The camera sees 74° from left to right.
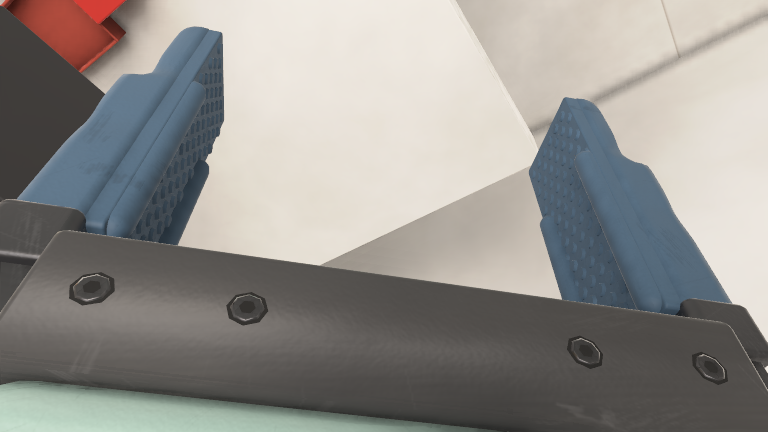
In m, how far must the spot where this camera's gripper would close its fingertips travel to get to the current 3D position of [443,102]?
0.471

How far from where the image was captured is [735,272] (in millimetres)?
932

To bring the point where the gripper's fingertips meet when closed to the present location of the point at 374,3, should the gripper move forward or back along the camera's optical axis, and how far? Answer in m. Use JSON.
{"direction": "forward", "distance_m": 0.379}

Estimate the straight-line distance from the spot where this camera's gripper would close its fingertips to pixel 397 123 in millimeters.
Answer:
482

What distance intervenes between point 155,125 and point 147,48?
1.770 feet

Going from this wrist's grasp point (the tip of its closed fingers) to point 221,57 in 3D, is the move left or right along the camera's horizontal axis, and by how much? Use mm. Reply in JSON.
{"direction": "left", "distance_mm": 45}

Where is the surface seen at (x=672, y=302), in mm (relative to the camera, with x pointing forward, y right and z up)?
(92, 51, -15)

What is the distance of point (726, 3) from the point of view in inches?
50.04

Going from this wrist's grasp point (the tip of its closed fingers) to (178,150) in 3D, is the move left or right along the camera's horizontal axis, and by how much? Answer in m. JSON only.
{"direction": "left", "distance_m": 0.046}

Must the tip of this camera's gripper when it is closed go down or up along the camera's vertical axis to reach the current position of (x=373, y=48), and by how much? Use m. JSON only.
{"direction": "up", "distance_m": 0.151}

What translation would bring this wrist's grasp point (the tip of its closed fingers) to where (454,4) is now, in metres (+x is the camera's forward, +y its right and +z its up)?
(0.397, 0.073, 0.194)

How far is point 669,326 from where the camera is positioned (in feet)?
0.239

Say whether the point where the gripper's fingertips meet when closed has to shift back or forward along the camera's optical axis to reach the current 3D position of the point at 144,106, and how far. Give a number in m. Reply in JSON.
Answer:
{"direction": "back", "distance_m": 0.047}

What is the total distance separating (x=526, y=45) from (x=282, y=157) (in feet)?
3.060

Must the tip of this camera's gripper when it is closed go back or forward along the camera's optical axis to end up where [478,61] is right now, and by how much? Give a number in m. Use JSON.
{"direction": "forward", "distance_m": 0.419}

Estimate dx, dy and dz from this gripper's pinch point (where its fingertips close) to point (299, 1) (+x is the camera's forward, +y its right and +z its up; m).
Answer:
(0.379, -0.089, 0.189)

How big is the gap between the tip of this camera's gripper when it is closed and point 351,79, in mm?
456

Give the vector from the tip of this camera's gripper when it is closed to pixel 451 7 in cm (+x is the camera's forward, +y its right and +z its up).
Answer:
(38.0, 6.8, 18.4)

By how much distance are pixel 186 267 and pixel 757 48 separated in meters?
1.544

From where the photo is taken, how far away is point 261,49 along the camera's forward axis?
0.565 meters
